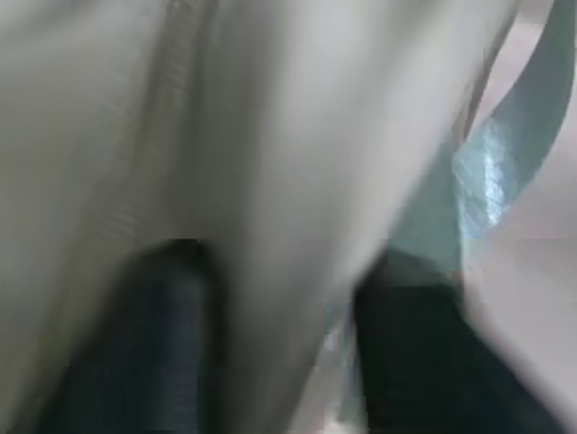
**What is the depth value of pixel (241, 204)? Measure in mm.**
88 mm

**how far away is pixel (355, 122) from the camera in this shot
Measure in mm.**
90 mm

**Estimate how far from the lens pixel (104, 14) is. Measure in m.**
0.098 m

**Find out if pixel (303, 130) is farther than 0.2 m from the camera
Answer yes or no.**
no

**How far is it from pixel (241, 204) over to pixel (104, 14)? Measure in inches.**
1.3 in

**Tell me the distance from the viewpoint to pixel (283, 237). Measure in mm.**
85 mm

